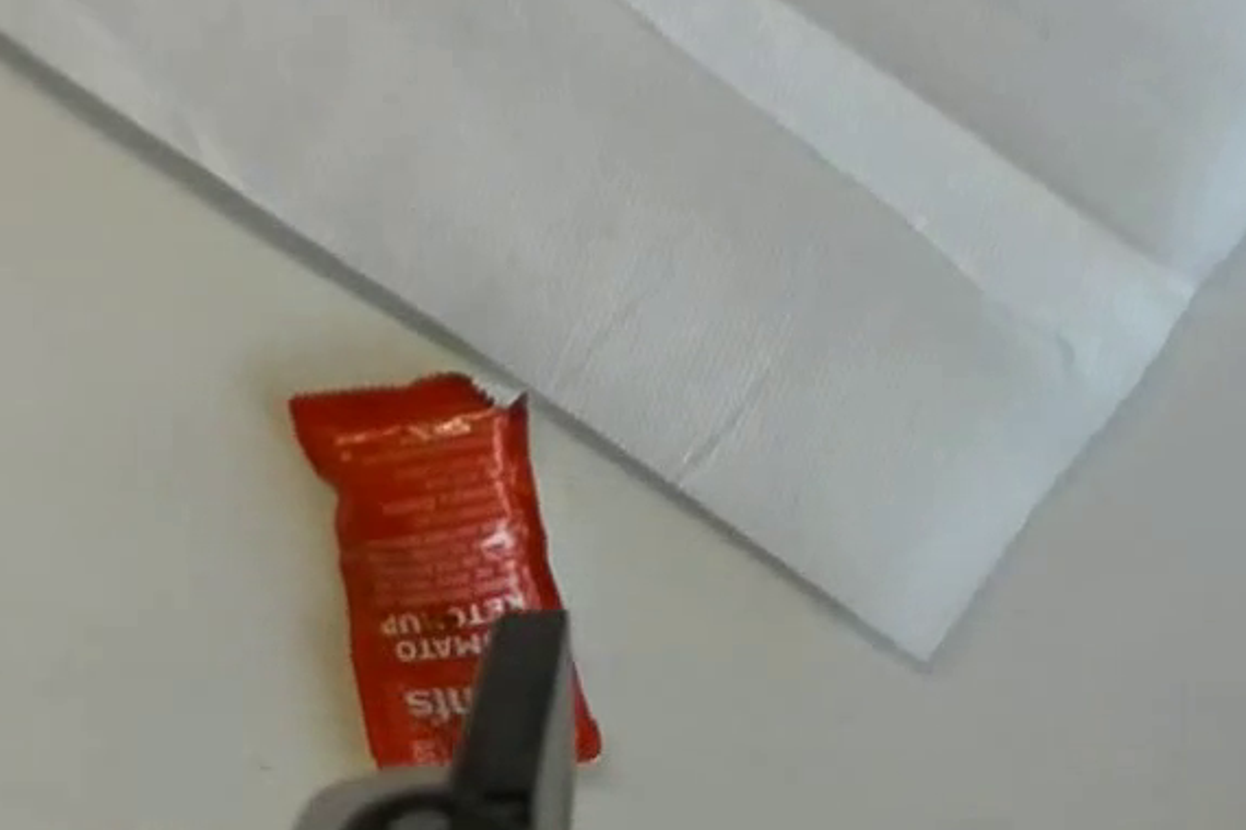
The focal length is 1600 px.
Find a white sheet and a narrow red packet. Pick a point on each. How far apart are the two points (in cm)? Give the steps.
White sheet: pixel (770, 18), depth ≈ 24.9 cm
Narrow red packet: pixel (420, 448), depth ≈ 25.8 cm
Difference across the image ≈ 8.7 cm
Depth difference = 25.8 − 24.9 = 0.9 cm
Total distance = √(difference across the image² + depth difference²) = √(8.7² + 0.9²) = 8.7 cm
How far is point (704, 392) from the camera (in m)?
0.261
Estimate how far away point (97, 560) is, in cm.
26.8
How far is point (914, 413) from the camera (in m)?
0.262
